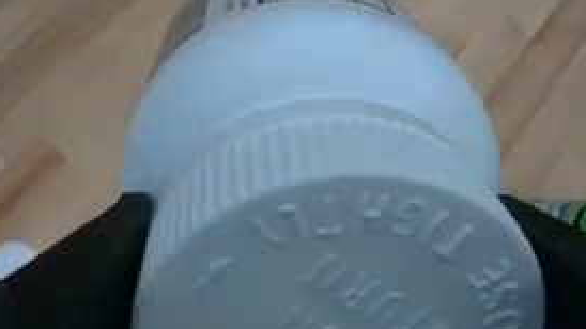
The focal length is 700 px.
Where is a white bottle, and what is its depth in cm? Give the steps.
Position in the image: (338, 310)
Edges: (154, 220), (498, 203)
Span in pixels = √((498 - 154)² + (220 - 203)²) = 344 px
True span ≈ 4.0 cm
Distance = focal length × true span / span in pixels = 700 × 4.0 / 344 = 8.1 cm
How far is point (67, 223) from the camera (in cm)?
41.5
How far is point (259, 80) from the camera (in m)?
0.100
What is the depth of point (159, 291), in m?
0.078
